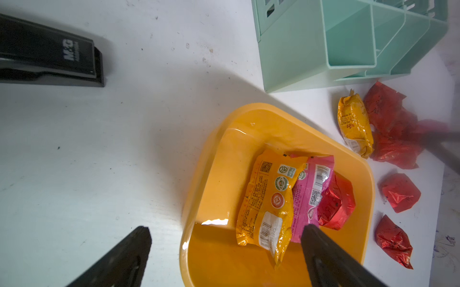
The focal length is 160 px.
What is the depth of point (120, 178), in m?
0.152
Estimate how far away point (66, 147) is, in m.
0.136
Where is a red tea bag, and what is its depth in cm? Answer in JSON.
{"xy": [336, 207], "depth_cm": 20.5}
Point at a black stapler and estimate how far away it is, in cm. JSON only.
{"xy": [45, 56], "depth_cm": 10.5}
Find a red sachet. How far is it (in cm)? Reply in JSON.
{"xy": [392, 238], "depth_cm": 31.2}
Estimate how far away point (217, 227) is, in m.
0.190
